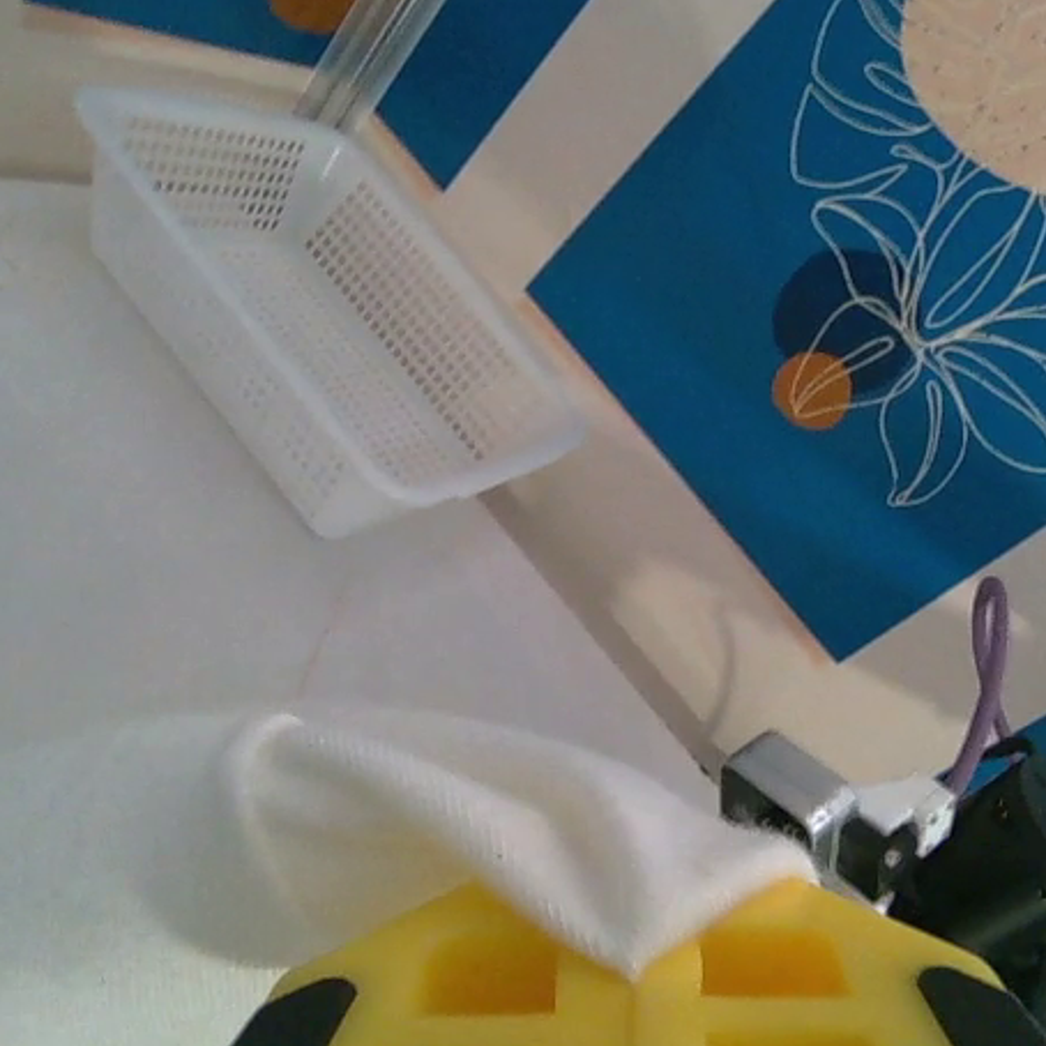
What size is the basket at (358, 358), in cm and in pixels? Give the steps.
Real size ≈ 35.3 cm
Edges: (152, 93), (470, 494)
Apparent size = √((470 − 152)² + (494 − 93)²) = 512 px
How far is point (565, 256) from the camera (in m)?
0.755
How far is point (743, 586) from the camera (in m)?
0.776
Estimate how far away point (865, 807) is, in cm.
28.2
